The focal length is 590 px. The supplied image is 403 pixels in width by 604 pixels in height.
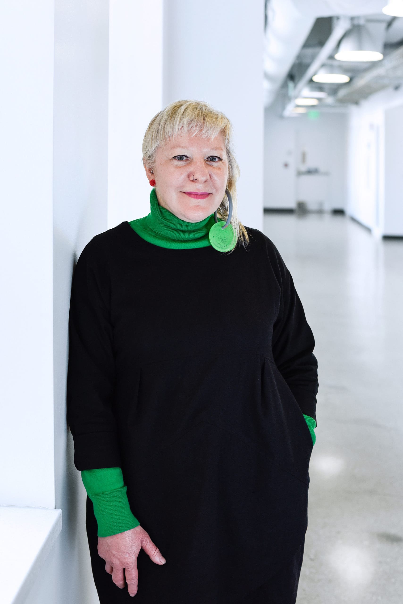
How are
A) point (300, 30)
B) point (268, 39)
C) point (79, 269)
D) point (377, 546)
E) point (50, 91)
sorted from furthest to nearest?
point (268, 39) > point (300, 30) > point (377, 546) > point (79, 269) > point (50, 91)

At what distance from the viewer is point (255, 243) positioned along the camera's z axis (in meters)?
1.48

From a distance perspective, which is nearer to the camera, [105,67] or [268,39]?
[105,67]

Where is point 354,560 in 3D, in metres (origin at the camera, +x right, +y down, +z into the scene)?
(0.70, 1.19, 2.69)

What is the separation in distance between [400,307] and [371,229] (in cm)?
937

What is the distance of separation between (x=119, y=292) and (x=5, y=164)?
1.17ft

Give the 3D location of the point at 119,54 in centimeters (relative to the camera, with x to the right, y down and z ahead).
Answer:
(-37, -110, 261)

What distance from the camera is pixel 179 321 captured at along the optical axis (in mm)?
1311

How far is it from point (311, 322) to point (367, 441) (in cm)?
292

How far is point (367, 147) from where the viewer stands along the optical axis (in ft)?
55.7

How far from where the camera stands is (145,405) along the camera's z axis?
1.29 metres

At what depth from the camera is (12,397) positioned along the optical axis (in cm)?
119

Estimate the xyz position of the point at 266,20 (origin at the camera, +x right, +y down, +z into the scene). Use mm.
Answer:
(1019, -4411, 9172)

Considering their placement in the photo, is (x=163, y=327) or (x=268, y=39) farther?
(x=268, y=39)

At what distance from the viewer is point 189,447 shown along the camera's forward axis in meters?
1.31

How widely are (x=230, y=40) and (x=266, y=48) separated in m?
6.62

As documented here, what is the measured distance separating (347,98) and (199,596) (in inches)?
632

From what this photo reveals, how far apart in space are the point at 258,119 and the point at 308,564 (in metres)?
2.46

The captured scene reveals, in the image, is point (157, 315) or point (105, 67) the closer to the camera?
point (157, 315)

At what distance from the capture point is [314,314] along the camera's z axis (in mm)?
7047

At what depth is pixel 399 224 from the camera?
46.5ft

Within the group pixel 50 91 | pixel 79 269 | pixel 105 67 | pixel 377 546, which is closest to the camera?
pixel 50 91

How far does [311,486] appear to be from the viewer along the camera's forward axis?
3.30m
